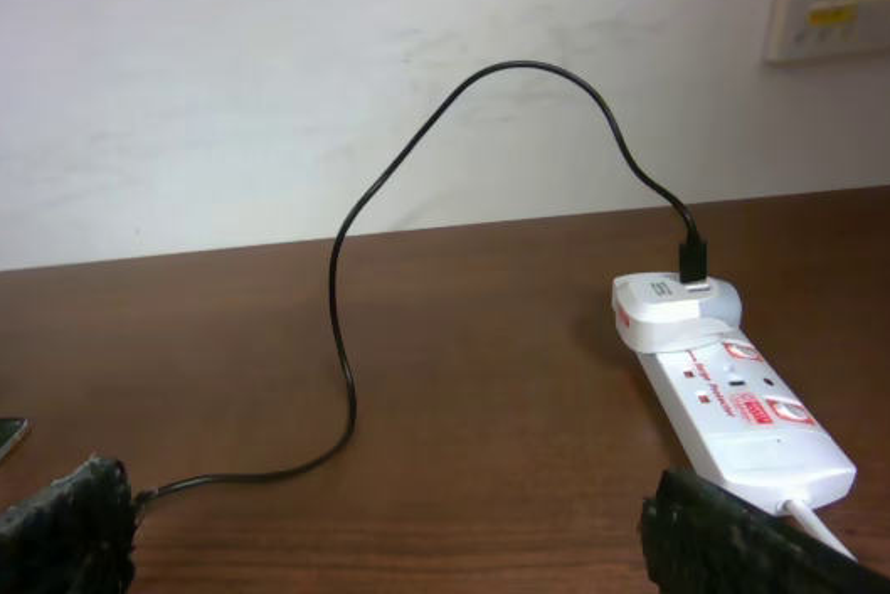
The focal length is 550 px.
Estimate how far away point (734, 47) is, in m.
0.528
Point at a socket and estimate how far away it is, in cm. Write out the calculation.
Pixel: (729, 401)
Edges: (680, 352), (801, 500)
Size in pixels = sqrt((801 - 680)^2 + (500 - 352)^2) = 191 px
Physical size: about 9.9 cm
Depth = focal length * physical size / size in pixels = 550 * 9.9 / 191 = 28.5 cm
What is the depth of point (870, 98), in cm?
54.3
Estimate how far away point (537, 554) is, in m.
0.259
